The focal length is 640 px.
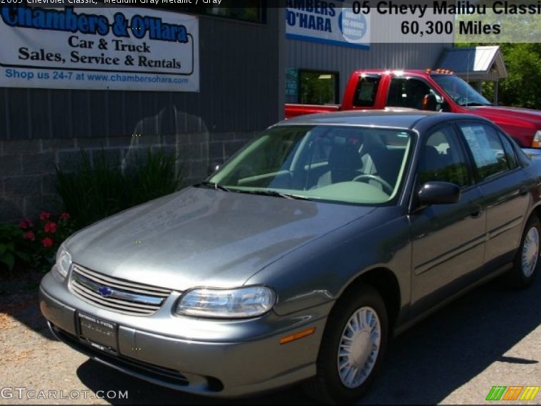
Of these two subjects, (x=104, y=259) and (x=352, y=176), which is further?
(x=352, y=176)

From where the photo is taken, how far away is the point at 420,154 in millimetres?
4397

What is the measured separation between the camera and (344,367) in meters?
3.55

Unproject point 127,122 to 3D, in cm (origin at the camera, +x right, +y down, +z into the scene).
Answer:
(-172, -97, 773)

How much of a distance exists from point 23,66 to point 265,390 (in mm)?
4897

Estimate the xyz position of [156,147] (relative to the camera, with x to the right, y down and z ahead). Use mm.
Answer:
(-1444, -706, 8122)

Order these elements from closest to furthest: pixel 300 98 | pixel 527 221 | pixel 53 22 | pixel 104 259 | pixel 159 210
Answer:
pixel 104 259 → pixel 159 210 → pixel 527 221 → pixel 53 22 → pixel 300 98

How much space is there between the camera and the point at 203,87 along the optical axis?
28.4ft

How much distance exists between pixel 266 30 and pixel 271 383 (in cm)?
723

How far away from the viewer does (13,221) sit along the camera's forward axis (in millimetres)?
6720

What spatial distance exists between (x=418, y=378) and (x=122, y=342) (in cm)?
192

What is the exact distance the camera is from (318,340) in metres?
3.32

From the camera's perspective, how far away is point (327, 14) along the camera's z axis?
1552 centimetres

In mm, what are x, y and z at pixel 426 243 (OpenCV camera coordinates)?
(1003, 259, 4129)

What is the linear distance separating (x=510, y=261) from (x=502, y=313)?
0.49m

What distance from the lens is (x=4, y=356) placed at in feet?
14.5

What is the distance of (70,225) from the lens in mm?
6611

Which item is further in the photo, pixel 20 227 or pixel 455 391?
pixel 20 227

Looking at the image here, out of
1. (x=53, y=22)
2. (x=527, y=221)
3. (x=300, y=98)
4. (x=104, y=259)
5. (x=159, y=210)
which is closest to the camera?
(x=104, y=259)

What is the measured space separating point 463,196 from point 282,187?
1327 mm

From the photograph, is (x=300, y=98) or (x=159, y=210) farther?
(x=300, y=98)

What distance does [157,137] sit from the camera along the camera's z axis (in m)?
8.12

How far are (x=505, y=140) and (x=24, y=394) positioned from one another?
4.38 m
